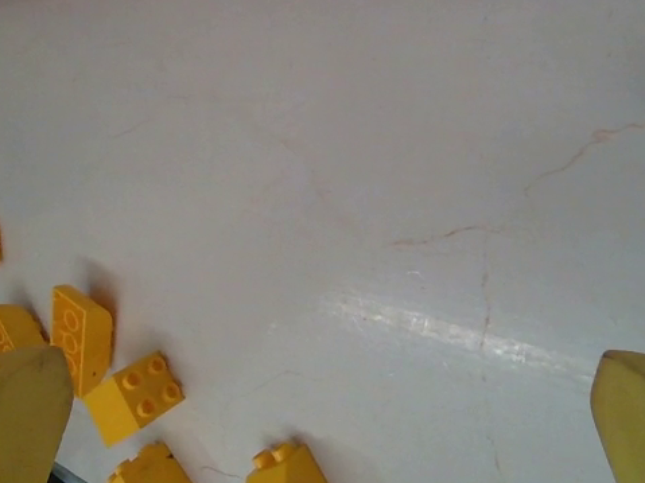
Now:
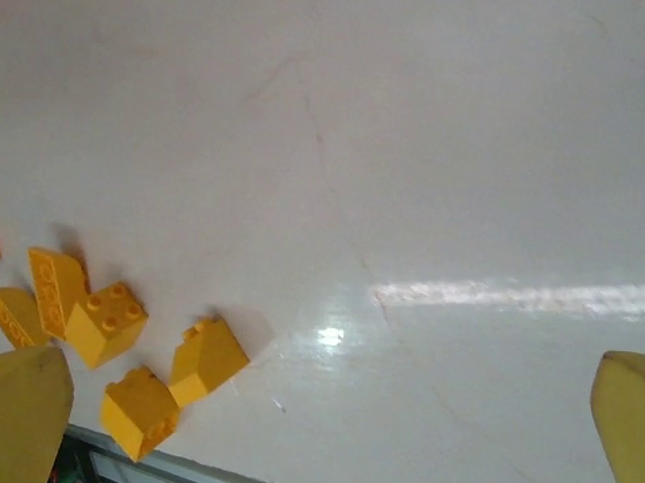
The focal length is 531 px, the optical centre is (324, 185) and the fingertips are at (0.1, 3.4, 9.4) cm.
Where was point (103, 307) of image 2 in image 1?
[140, 387]
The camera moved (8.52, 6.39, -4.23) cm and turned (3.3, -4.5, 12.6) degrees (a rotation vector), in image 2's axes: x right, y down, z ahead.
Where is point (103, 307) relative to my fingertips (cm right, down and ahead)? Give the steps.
In image 1: (140, 387)
Lens distortion: small
Corrected for the turn = (140, 387) rotated by (-3.3, 4.5, -12.6) degrees = (233, 449)
Shift in y = 449 − 307 = 142 px
Pixels from centre = 449 − 185 = 264 px
Depth = (focal length × move down − pixels from centre × move ahead) ÷ shift = (531 × 6.39 − 264 × (-4.23)) ÷ 142 = (3393.09 − (-1116.72)) ÷ 142 = 4509.81 ÷ 142 = 31.8 cm
Right of the camera ≈ -13.4 cm
Down from the camera ≈ 7.4 cm
From the fingertips = (right, down, depth) − fingertips = (-13.4, 7.4, 31.8) − (0.1, 3.4, 9.4) = (-13.5, 4.0, 22.4) cm
If I closed now, would that point be between the fingertips? no
